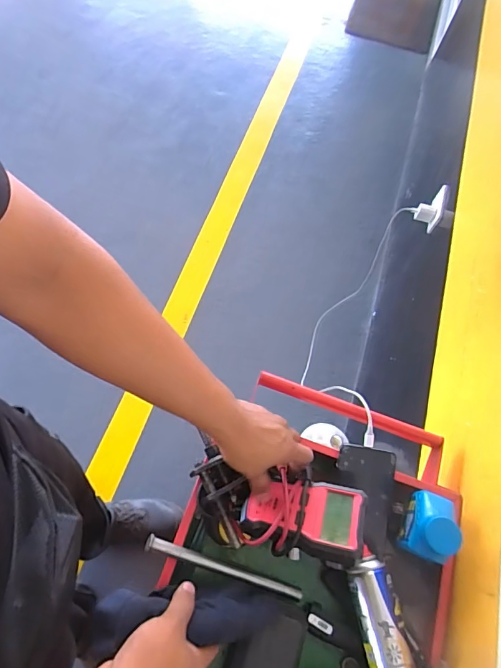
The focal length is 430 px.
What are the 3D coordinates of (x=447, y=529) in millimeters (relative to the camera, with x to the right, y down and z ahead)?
(218, 216, 471)

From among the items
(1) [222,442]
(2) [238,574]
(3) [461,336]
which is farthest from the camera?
(3) [461,336]

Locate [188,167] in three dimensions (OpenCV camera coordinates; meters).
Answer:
(-0.251, -0.676, 1.729)

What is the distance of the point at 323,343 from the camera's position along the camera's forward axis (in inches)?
56.18

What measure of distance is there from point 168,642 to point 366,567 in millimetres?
255

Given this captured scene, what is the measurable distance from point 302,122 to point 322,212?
44.4 centimetres

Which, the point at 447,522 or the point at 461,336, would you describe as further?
the point at 461,336

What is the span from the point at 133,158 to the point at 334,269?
3.141 ft

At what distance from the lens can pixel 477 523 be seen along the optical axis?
0.523 meters

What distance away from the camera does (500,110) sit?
1107mm

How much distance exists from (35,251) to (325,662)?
585 mm

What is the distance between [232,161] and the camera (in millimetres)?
1745

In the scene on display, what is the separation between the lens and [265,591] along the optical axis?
0.534 metres

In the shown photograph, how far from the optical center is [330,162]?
5.885ft

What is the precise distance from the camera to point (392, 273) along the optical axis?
142.0cm

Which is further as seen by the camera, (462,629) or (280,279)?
(280,279)

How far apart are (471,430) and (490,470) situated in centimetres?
6.7

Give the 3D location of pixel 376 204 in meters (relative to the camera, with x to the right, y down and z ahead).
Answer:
(0.498, -0.513, 1.691)

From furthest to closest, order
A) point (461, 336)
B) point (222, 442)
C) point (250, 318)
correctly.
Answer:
point (250, 318) > point (461, 336) > point (222, 442)

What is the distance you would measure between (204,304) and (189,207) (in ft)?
1.494

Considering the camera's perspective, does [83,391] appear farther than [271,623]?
Yes

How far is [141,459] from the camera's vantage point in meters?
1.255

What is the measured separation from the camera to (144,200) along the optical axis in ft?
5.899
